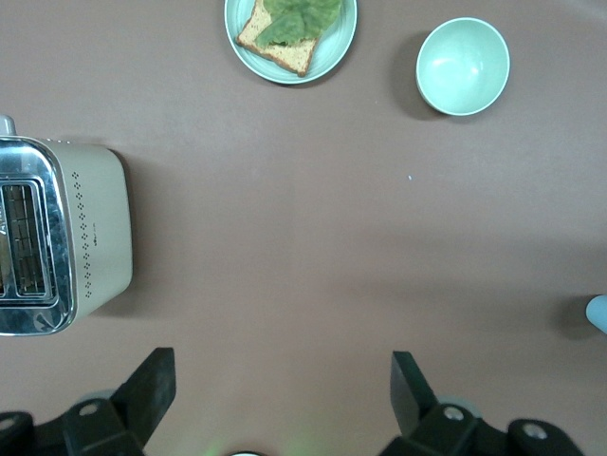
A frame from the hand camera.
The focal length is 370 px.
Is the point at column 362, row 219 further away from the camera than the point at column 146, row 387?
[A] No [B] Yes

B

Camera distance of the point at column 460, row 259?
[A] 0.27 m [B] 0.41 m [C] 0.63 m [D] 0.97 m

C

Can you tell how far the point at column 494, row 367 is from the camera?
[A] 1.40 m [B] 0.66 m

B

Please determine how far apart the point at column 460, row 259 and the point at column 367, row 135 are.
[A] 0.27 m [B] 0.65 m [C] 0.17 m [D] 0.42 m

A

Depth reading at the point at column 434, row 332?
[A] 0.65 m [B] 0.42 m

A

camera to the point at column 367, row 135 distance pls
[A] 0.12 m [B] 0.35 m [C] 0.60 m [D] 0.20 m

C

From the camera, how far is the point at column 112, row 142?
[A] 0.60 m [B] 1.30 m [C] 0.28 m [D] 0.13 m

A

